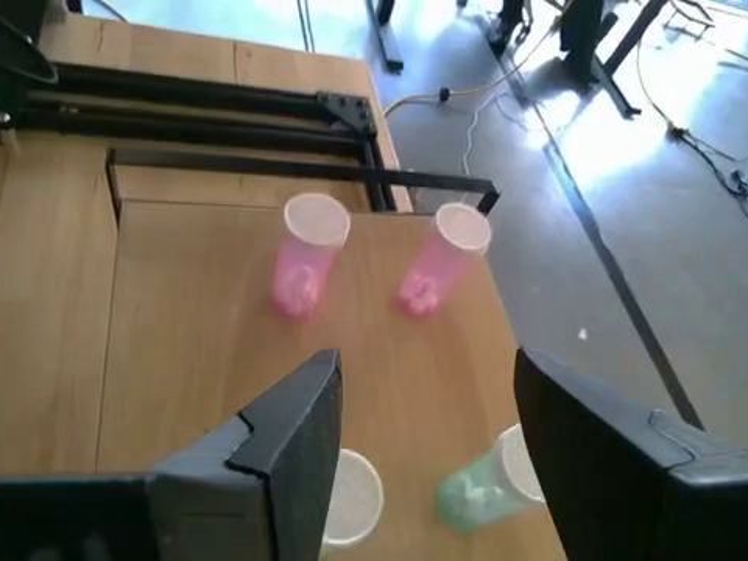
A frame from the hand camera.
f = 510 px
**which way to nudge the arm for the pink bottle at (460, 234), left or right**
right

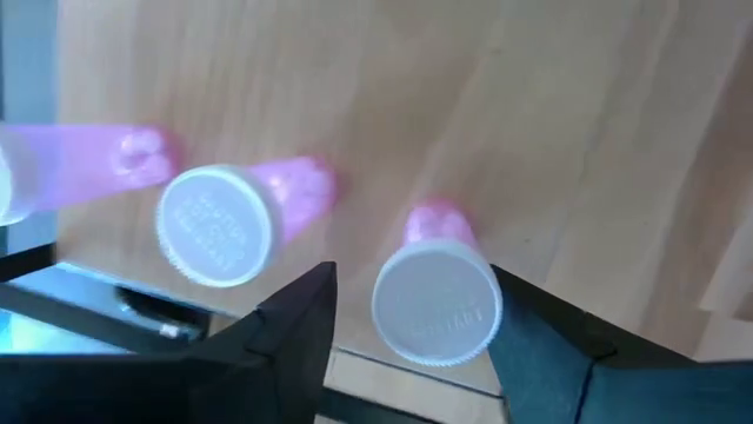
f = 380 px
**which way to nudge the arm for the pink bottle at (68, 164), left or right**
left

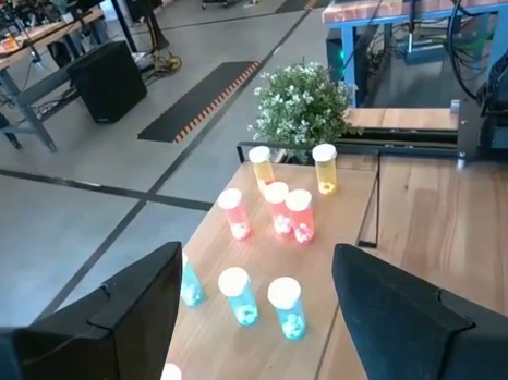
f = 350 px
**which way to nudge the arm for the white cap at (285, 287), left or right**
right

